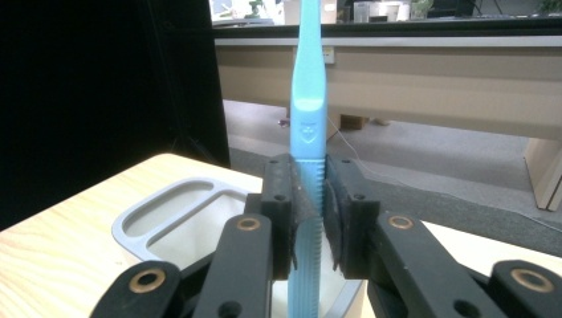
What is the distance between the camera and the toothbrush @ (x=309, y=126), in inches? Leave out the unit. 3.7
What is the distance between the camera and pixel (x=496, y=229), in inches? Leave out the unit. 47.5
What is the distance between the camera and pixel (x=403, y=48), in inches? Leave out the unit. 48.8
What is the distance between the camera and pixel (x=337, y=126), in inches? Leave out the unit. 81.0
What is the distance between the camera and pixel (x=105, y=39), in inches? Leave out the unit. 41.4
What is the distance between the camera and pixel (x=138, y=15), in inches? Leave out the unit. 45.5
